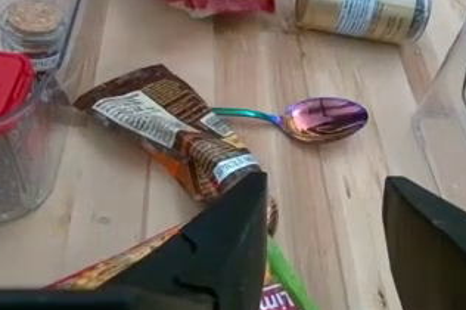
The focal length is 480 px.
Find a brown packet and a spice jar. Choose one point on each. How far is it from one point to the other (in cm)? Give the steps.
Brown packet: at (146, 104), depth ≈ 32.6 cm
Spice jar: at (33, 24), depth ≈ 29.6 cm
Difference across the image ≈ 8.0 cm
Depth difference = 32.6 - 29.6 = 3.0 cm
Straight-line distance = sqrt(difference across the image^2 + depth difference^2) = sqrt(8.0^2 + 3.0^2) = 8.5 cm
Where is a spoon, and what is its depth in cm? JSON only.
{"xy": [317, 120], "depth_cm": 35.3}
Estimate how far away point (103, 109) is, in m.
0.307
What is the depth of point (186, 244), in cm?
7.1
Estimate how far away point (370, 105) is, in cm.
40.3
